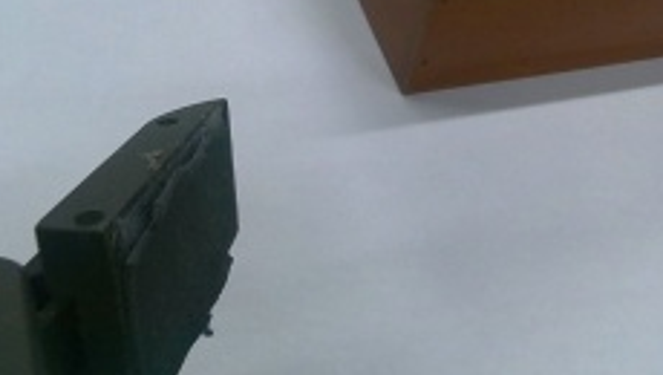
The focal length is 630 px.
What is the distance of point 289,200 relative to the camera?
6.87 inches

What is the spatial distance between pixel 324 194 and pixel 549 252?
0.065 meters

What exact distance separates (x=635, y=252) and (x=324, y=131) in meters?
0.098

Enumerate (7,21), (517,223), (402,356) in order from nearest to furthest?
(402,356) → (517,223) → (7,21)

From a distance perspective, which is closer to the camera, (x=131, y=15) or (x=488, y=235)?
(x=488, y=235)

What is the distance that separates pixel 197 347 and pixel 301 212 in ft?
0.141

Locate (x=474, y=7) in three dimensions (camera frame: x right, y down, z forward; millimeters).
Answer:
(40, -51, 170)

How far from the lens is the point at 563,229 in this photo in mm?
178

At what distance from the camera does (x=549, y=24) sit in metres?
0.187

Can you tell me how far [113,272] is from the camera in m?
0.070

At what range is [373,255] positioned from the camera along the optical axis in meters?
0.168

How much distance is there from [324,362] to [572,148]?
104 millimetres

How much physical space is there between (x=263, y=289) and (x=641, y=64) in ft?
0.529

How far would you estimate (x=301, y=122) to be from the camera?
0.622 feet

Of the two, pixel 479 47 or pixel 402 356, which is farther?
pixel 479 47

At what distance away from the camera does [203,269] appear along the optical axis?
90 mm

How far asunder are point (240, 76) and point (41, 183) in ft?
0.205

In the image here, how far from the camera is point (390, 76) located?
20.3cm

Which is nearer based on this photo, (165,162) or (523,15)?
(165,162)

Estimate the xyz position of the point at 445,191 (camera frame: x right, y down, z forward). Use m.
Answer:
(0.033, 0.001, 0.181)

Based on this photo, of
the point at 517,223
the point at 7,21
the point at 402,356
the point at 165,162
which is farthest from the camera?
the point at 7,21

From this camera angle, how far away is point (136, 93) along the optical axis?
19.0 centimetres

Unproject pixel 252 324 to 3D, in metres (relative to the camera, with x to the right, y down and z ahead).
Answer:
(-0.018, 0.032, 0.155)
